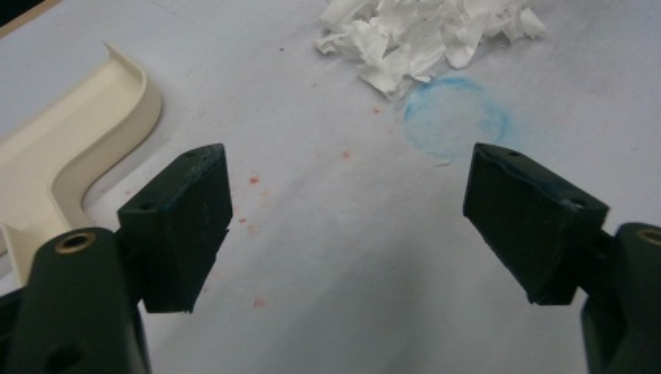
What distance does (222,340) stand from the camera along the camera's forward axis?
0.411 ft

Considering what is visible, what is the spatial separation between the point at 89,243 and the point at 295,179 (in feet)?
0.310

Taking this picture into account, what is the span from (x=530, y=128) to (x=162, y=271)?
0.486 feet

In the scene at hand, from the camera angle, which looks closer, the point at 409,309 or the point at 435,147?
the point at 409,309

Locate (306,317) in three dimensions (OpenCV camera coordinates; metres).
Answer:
(-0.009, 0.047, 0.123)

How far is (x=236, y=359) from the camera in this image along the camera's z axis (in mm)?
121

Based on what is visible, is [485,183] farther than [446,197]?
No

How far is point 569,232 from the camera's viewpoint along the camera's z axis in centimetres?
7.0

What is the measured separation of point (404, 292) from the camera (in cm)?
12.1

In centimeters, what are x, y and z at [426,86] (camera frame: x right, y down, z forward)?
(4.8, -5.1, 17.0)

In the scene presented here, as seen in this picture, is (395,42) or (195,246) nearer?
(195,246)

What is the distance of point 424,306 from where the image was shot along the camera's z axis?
117 mm

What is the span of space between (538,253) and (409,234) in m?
0.057

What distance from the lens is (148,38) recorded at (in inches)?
10.02

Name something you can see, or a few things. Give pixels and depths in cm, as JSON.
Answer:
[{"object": "white tabletop", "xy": [351, 264], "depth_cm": 13.0}]

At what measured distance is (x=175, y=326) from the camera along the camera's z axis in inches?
5.18

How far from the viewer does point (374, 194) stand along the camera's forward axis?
5.67 inches

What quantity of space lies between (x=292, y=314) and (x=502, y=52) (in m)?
0.161
